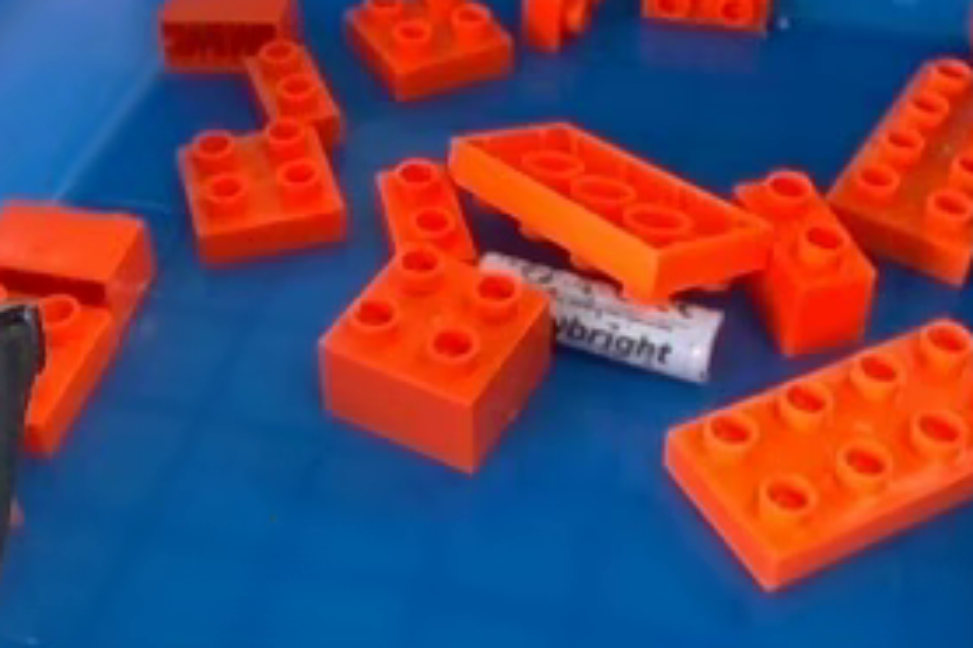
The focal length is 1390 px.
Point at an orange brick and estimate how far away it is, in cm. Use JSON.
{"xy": [873, 443], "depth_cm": 22.0}
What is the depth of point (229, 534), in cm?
22.7
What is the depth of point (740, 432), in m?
0.23
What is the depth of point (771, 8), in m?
0.34
